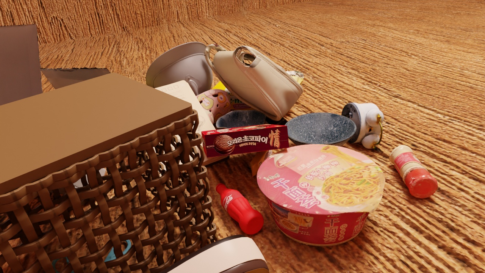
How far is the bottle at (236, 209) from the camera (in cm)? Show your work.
Endpoints: (216, 186), (259, 231)
Actual span ≈ 9.8 cm
Apparent span = √((259 - 216)² + (231 - 186)²) = 62 px
Focal length ≈ 350 px
Distance = focal length × actual span / apparent span = 350 × 9.8 / 62 = 55.3 cm
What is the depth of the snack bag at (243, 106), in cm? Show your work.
Endpoints: (211, 88), (303, 78)
Actual span ≈ 25.3 cm
Apparent span = √((303 - 211)² + (88 - 78)²) = 93 px
Distance = focal length × actual span / apparent span = 350 × 25.3 / 93 = 95.2 cm
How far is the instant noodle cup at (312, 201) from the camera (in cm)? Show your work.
Endpoints: (257, 183), (384, 183)
Actual span ≈ 19.0 cm
Apparent span = 384 - 257 = 127 px
Distance = focal length × actual span / apparent span = 350 × 19.0 / 127 = 52.4 cm
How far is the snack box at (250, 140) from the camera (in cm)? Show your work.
Endpoints: (203, 144), (287, 134)
Actual span ≈ 15.3 cm
Apparent span = √((287 - 203)² + (144 - 134)²) = 85 px
Distance = focal length × actual span / apparent span = 350 × 15.3 / 85 = 63.0 cm
